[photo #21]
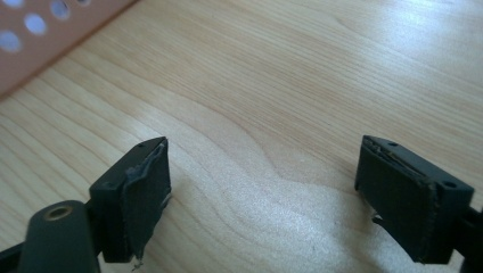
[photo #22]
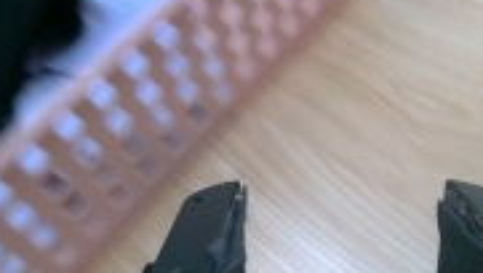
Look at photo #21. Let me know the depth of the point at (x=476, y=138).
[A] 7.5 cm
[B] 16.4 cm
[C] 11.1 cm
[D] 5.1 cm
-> [C]
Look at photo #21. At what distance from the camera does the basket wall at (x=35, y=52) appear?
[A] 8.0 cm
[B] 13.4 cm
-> [B]
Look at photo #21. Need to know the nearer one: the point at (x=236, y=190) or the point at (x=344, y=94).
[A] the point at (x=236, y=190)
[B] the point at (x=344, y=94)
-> [A]
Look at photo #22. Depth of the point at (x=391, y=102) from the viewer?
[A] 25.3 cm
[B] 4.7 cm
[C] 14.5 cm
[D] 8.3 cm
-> [A]
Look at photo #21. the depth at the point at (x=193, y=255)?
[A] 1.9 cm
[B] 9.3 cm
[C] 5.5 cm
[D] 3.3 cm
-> [B]
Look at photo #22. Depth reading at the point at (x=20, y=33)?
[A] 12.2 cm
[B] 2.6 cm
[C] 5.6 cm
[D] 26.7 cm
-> [D]
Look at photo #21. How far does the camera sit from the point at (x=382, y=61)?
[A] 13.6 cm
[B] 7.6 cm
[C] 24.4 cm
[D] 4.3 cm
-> [A]
